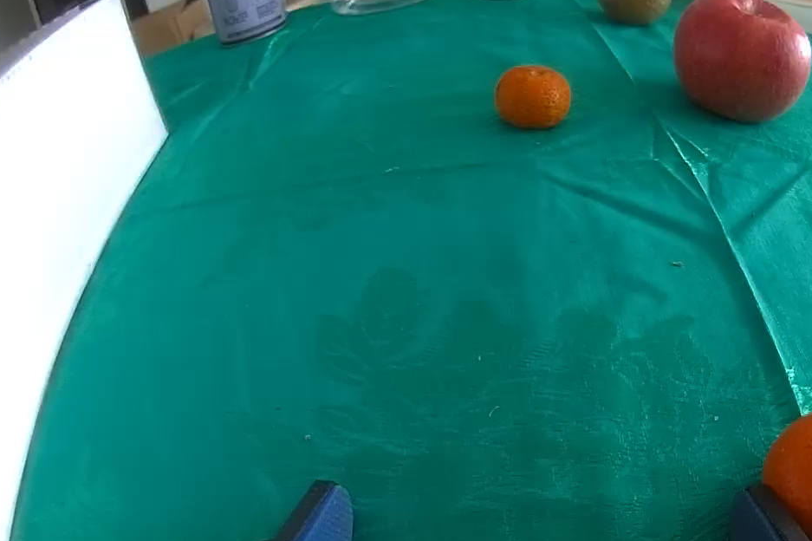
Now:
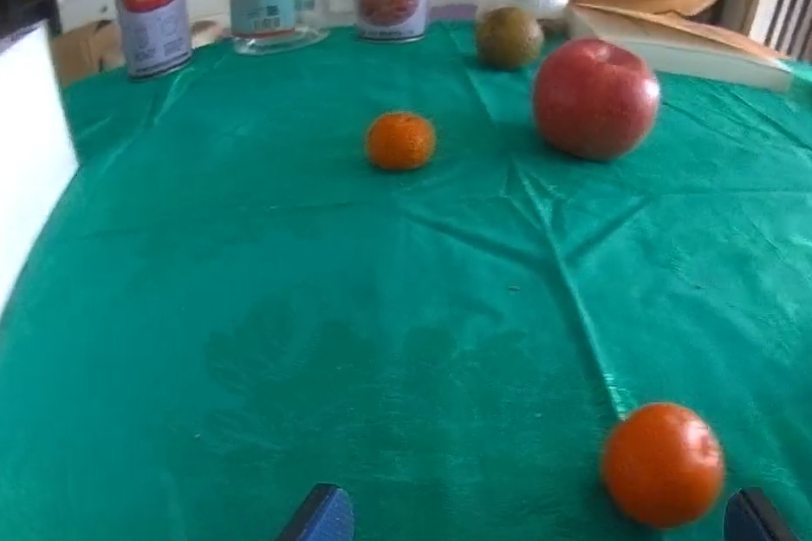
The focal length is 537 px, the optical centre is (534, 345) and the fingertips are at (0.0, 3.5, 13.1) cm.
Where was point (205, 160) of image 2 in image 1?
[309, 122]
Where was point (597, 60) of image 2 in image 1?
[744, 12]
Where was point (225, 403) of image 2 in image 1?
[340, 397]
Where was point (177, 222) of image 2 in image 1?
[280, 188]
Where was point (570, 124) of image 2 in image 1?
[723, 80]
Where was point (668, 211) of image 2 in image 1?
out of view
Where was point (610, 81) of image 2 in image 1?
[761, 35]
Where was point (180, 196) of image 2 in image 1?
[283, 160]
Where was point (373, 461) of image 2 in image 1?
[524, 472]
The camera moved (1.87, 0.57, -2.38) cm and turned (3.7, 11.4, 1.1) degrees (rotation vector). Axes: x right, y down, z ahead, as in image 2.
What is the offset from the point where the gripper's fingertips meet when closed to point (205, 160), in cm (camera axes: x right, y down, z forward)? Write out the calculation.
Match in image 1: (309, 122)
Lens distortion: too large to triangulate
Depth ≈ 23.4 cm
Right of the camera ≈ -17.5 cm
Down from the camera ≈ -9.8 cm
Offset = (right, down, depth) - fingertips = (-17.5, -9.8, 23.4) - (0.0, 3.5, 13.1) = (-17.5, -13.3, 10.3) cm
Would closing now pinch that exact spot? no
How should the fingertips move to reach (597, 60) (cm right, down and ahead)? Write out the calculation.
Match in image 1: (744, 12)
Lens distortion: too large to triangulate
Depth ≈ 23.7 cm
Right of the camera ≈ 3.1 cm
Down from the camera ≈ -14.1 cm
Offset = (right, down, depth) - fingertips = (3.1, -14.1, 23.7) - (0.0, 3.5, 13.1) = (3.1, -17.6, 10.6) cm
Would closing now pinch that exact spot? no
